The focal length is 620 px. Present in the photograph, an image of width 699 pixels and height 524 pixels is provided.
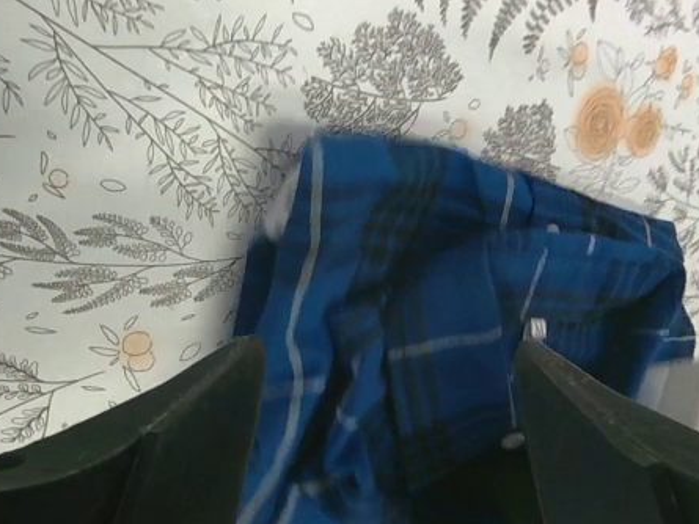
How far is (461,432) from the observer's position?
27.2 cm

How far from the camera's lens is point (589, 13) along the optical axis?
0.967 feet

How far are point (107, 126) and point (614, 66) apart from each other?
9.84 inches

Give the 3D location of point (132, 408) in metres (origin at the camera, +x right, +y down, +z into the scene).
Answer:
(-0.034, 0.023, 0.099)

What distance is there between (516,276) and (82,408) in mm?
178

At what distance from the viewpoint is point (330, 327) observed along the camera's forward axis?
0.776 feet

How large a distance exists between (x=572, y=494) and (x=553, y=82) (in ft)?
0.799

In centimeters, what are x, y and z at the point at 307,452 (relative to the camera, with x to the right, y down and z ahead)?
(-1.6, 7.5, 24.3)

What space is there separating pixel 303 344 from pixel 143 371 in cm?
6.5

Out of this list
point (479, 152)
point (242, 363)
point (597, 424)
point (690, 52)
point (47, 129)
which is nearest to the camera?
point (597, 424)

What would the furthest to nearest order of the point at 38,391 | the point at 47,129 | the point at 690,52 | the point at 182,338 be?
the point at 690,52 → the point at 182,338 → the point at 38,391 → the point at 47,129

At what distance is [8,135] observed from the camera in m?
0.195

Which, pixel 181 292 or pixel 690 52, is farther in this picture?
pixel 690 52

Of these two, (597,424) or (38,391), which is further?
(38,391)

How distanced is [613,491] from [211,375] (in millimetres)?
71

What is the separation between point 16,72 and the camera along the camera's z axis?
191 millimetres

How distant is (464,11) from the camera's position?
0.852ft

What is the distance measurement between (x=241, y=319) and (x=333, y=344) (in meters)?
0.037

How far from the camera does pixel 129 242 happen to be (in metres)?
0.224

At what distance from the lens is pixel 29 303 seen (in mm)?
214

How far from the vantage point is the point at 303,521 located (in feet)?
0.828

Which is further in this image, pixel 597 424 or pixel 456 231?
pixel 456 231

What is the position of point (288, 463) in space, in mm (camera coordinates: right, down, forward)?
(-23, 78, 237)
